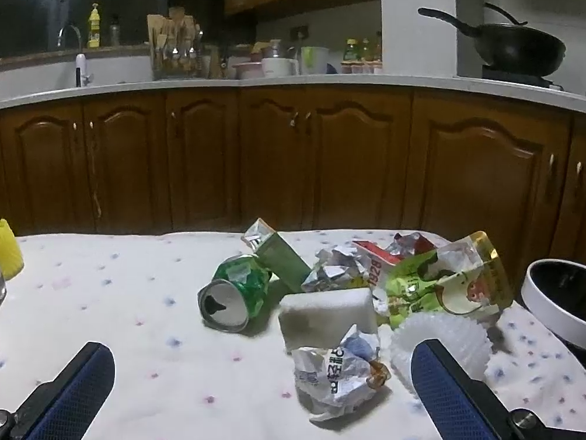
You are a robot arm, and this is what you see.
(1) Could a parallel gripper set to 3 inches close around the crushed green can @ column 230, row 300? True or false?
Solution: True
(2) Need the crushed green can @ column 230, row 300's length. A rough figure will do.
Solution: Roughly 3 inches at its longest.
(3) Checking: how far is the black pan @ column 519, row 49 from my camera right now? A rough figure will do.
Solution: Estimated at 28 inches.
